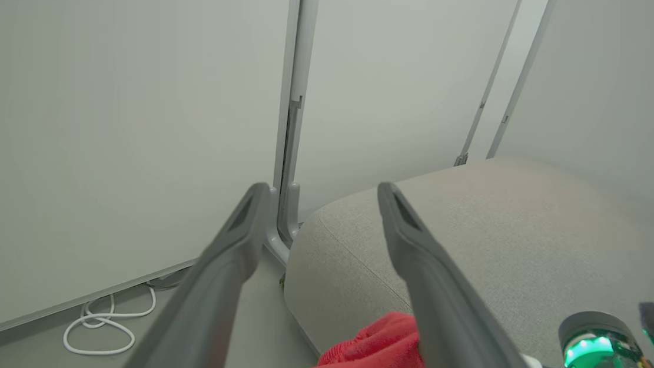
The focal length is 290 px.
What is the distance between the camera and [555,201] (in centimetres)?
67.1

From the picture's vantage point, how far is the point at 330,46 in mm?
713

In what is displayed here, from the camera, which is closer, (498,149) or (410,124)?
(410,124)

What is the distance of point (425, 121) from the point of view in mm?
1135

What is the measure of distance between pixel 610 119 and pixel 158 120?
143.2 centimetres

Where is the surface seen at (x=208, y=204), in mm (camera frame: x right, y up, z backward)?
(-289, -50, -714)

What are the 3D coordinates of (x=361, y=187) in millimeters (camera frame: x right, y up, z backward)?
(134, -13, -1081)

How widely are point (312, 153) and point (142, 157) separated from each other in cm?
43.1

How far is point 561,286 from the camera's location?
0.42 metres

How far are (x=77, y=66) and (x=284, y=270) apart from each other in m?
0.68

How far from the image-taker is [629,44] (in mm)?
880

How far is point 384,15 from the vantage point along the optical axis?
0.76m

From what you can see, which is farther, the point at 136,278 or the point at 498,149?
the point at 498,149

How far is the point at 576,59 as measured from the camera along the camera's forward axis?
1015mm

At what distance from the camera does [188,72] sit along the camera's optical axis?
1.807 feet

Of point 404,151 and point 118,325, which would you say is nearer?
point 118,325

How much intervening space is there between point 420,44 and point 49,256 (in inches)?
42.81
